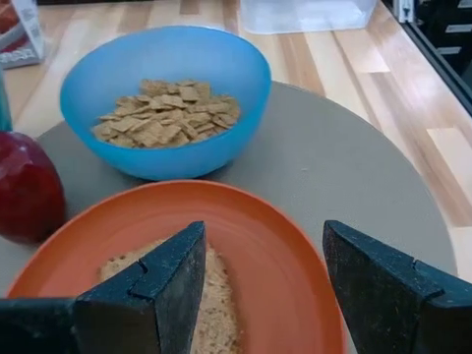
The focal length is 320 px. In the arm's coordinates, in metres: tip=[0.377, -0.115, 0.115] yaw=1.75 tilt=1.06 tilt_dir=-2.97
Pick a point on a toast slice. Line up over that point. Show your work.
Toast slice: pixel (212, 305)
Spot straight below the gripper: (253, 330)
Offset right in the picture ≈ -0.024 m
Offset up in the picture ≈ 0.012 m
Picture right, in the arm's axes = (cos(yaw), sin(yaw)) = (cos(1.75), sin(1.75)) = (-0.178, 0.984)
Picture up, in the arm's axes = (-sin(yaw), cos(yaw)) = (-0.984, -0.178)
Move = offset right × picture right + offset up × picture up = -0.024 × (-0.178, 0.984) + 0.012 × (-0.984, -0.178) = (-0.008, -0.026) m
Target = tip + move = (0.377, -0.115) + (-0.008, -0.026) = (0.369, -0.141) m
Distance to move = √((-0.008)² + (-0.026)²) = 0.027 m
Lined up before the move (within 0.02 m)? 0.027 ≥ 0.02, so no
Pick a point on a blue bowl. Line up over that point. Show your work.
Blue bowl: pixel (164, 98)
Spot straight below the gripper: (253, 330)
Offset right in the picture ≈ -0.077 m
Offset up in the picture ≈ 0.195 m
Picture right, in the arm's axes = (cos(yaw), sin(yaw)) = (cos(1.75), sin(1.75)) = (-0.178, 0.984)
Picture up, in the arm's axes = (-sin(yaw), cos(yaw)) = (-0.984, -0.178)
Move = offset right × picture right + offset up × picture up = -0.077 × (-0.178, 0.984) + 0.195 × (-0.984, -0.178) = (-0.178, -0.110) m
Target = tip + move = (0.377, -0.115) + (-0.178, -0.110) = (0.199, -0.225) m
Distance to move = √((-0.178)² + (-0.110)²) = 0.209 m
Lined up before the move (within 0.02 m)? 0.209 ≥ 0.02, so no
